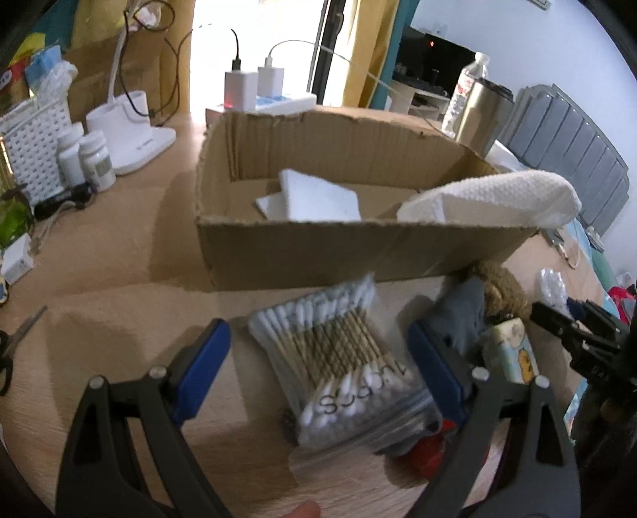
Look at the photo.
Q1. How far back from the lens is the point at <442, 117>, in inches? Just the number.
A1. 53.8

Q2. Tell me the distance between the point at <407, 91> and the point at <314, 145>. I need it in inches. Just the number.
A2. 47.4

Q3. Distance of the point at <212, 361> from the lens, in inches? Just the number.
A3. 3.6

Q4. Judge whether the point at <248, 173> lies more than 12 inches away from the camera. Return a boolean.
A4. False

Q5. closer to camera: the point at <407, 91> or the point at <314, 145>?
A5. point at <314, 145>

Q6. From this vantage point, how far off is the point at <148, 243>, in inches? Just the number.
A6. 6.1

Q7. How far back from the lens is the point at <297, 120>, in inches? Just the number.
A7. 6.9

